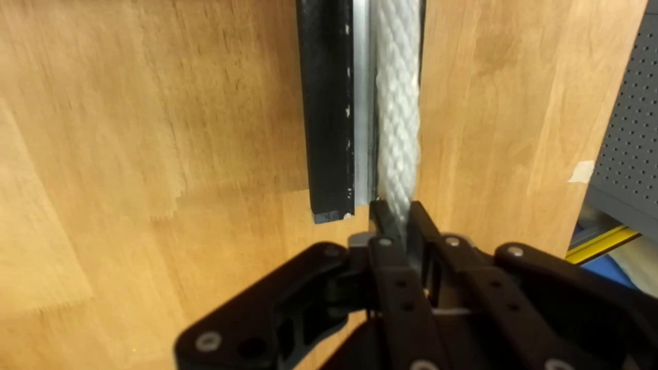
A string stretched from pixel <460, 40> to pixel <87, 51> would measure 242 mm.
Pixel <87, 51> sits 219 mm from the camera.
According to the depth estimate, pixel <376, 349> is 84 mm from the camera.
